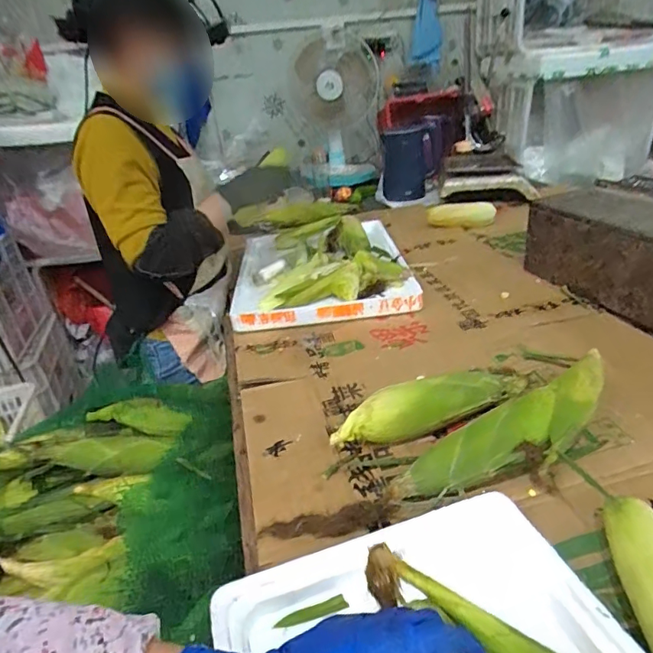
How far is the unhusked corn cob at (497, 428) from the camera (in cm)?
58.6
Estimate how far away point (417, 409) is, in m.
0.63
